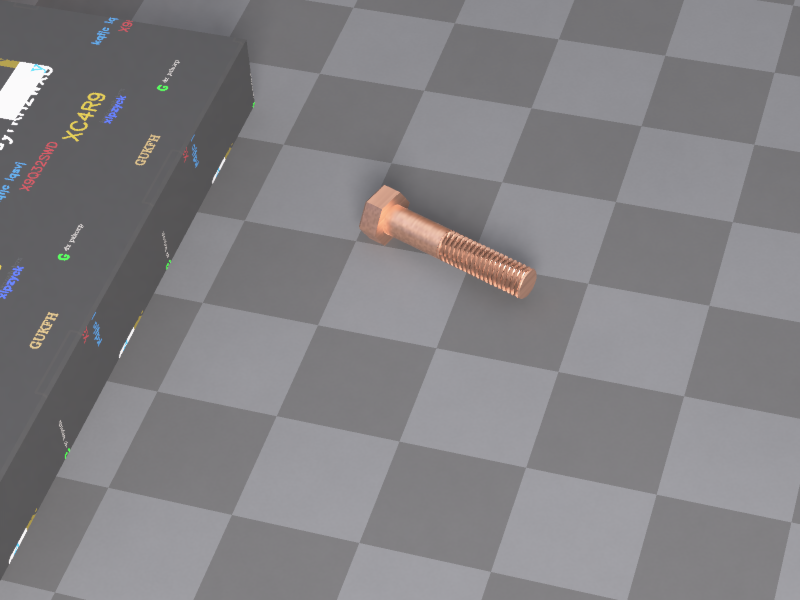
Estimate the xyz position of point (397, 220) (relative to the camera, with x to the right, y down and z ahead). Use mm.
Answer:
(-1, -19, 496)

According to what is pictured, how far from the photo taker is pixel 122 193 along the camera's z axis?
487 mm

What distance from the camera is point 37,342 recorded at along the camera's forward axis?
45.4cm

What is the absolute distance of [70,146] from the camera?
1.639ft

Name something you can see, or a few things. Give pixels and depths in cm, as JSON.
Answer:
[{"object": "bolt", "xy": [442, 243], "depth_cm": 49.1}]

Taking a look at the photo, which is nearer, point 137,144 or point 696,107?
point 137,144

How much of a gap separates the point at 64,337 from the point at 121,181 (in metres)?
0.051

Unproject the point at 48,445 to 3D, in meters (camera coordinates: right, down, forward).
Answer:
(-0.077, 0.032, 0.450)

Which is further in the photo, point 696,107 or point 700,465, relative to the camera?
point 696,107

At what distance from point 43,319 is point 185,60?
93 mm

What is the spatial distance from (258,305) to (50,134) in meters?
0.068

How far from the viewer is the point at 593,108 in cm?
53.6

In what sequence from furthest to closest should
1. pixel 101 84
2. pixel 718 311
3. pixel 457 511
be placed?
pixel 101 84 → pixel 718 311 → pixel 457 511

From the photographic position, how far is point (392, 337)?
48.2 centimetres

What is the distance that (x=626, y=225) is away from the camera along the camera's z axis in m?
0.505

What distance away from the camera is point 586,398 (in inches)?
18.36

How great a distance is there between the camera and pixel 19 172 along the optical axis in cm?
49.4

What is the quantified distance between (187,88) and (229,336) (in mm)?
69
